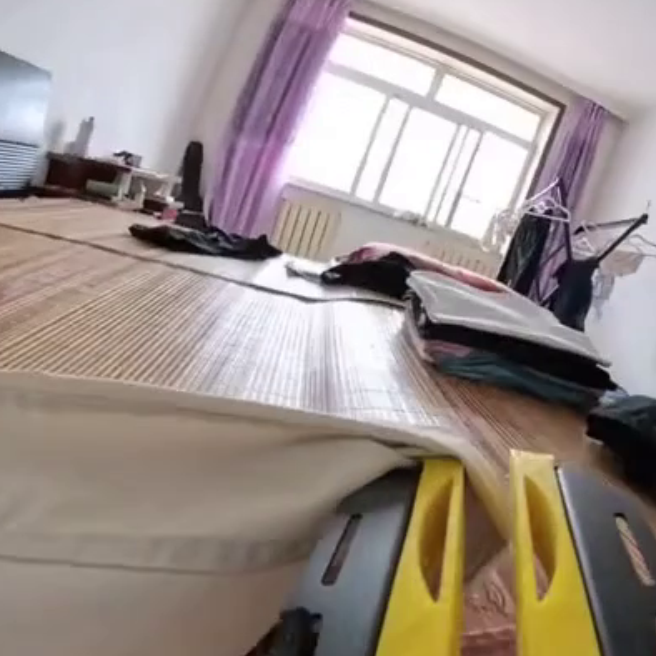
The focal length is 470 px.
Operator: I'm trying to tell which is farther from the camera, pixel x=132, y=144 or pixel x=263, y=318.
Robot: Pixel x=132, y=144.
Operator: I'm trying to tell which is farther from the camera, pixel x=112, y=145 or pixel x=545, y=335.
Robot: Pixel x=112, y=145.
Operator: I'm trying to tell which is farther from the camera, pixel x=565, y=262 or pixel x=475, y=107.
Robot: Pixel x=475, y=107.
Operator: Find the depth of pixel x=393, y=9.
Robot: 487 cm.
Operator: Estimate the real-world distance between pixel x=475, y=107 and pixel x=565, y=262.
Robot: 286 cm.
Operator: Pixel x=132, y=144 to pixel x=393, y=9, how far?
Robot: 322 cm.
